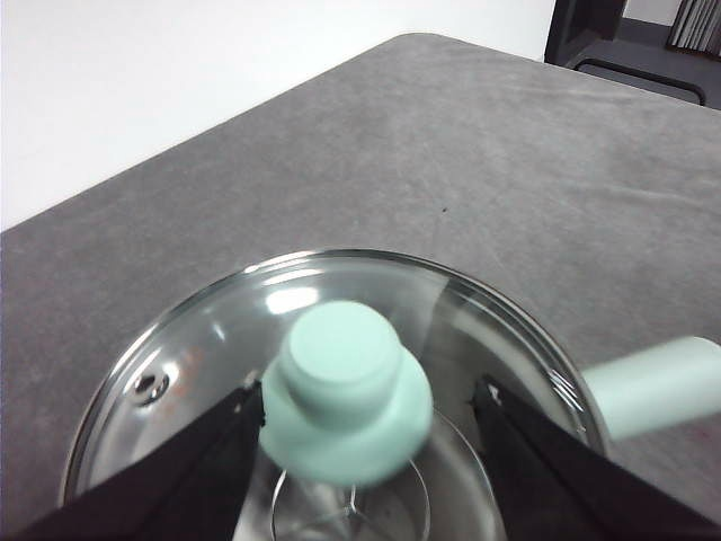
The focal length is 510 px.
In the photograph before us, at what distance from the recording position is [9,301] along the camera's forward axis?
15.39 inches

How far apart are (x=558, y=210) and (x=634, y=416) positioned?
0.30 meters

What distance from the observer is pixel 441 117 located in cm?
59.9

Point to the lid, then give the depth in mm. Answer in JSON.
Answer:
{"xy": [225, 338], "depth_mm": 198}

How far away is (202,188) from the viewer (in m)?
0.50

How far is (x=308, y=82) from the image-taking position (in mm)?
672

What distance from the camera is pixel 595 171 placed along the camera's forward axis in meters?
0.52

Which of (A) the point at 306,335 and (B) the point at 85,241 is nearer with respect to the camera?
(A) the point at 306,335

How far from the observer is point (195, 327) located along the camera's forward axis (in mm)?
191

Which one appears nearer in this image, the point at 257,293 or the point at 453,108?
the point at 257,293

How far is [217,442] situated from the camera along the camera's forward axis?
0.09 meters

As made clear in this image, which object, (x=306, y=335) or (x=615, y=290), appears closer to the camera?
(x=306, y=335)

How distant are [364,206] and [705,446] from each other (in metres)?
0.31

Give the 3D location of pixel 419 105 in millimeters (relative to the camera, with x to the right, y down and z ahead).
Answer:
(62, -202, 624)

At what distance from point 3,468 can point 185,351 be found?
7.89 inches

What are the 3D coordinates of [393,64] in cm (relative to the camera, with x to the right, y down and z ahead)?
(3.4, -28.6, 71.1)

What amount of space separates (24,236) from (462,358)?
42.0 centimetres

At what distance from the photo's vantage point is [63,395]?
13.04 inches

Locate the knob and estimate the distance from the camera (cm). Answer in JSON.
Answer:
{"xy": [343, 389], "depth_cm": 12.6}
